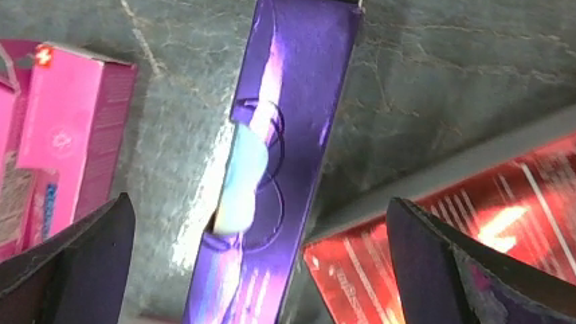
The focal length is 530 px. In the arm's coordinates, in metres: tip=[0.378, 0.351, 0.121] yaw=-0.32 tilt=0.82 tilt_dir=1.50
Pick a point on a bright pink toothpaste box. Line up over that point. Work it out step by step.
Bright pink toothpaste box: pixel (43, 123)
Spot straight below the gripper: (298, 177)
Offset right in the image ≈ -0.126 m
Offset up in the image ≈ 0.020 m
Image right, in the arm's axes = (cos(yaw), sin(yaw)) = (cos(-0.32), sin(-0.32)) = (0.949, -0.315)
Image up, in the arm's axes = (-sin(yaw), cos(yaw)) = (0.315, 0.949)
Move = offset right · image right + offset up · image up = -0.126 · (0.949, -0.315) + 0.020 · (0.315, 0.949) = (-0.113, 0.059) m
Target = tip + move = (0.378, 0.351) + (-0.113, 0.059) = (0.265, 0.410) m
Distance to move = √((-0.113)² + 0.059²) = 0.127 m
Lined up to begin with (within 0.02 m)? 0.127 ≥ 0.02, so no
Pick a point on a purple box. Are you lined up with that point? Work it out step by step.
Purple box: pixel (305, 18)
Spot straight below the gripper: (298, 177)
Offset right in the image ≈ 0.004 m
Offset up in the image ≈ 0.061 m
Image right, in the arm's axes = (cos(yaw), sin(yaw)) = (cos(-0.32), sin(-0.32)) = (0.949, -0.315)
Image up, in the arm's axes = (-sin(yaw), cos(yaw)) = (0.315, 0.949)
Move = offset right · image right + offset up · image up = 0.004 · (0.949, -0.315) + 0.061 · (0.315, 0.949) = (0.023, 0.057) m
Target = tip + move = (0.378, 0.351) + (0.023, 0.057) = (0.401, 0.408) m
Distance to move = √(0.023² + 0.057²) = 0.061 m
Lined up (within 0.02 m)? 0.061 ≥ 0.02, so no
